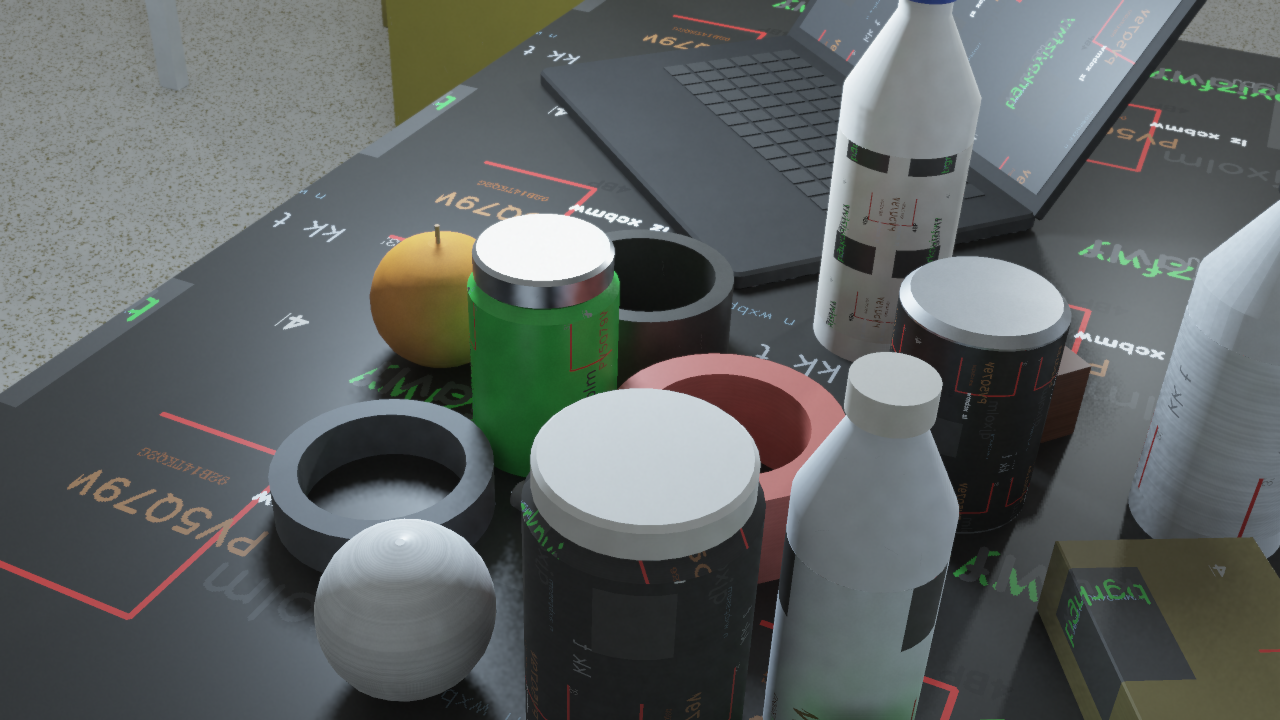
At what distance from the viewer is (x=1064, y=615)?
554 millimetres

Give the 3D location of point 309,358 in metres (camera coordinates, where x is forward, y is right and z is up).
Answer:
(0.723, -0.177, 0.001)

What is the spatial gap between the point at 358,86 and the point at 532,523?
97.21 inches

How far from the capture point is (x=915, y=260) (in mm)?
698

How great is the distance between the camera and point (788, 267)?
31.49 inches

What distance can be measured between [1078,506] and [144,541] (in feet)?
1.418

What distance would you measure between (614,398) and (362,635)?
12.8 cm

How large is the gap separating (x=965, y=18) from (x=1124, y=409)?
14.45 inches

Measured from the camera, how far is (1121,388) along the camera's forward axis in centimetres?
72.5

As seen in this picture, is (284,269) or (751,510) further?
(284,269)

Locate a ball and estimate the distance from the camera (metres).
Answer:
(405, 610), 0.491 metres

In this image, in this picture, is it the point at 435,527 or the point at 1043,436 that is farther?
the point at 1043,436

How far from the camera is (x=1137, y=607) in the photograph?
53.1cm

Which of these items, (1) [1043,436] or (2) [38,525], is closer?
(2) [38,525]

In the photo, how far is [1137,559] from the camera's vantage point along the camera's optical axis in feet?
1.818

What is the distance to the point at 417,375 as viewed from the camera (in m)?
0.714

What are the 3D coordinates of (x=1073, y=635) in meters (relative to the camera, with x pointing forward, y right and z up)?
(0.545, 0.175, -0.111)

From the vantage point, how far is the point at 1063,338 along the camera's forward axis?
0.576 meters
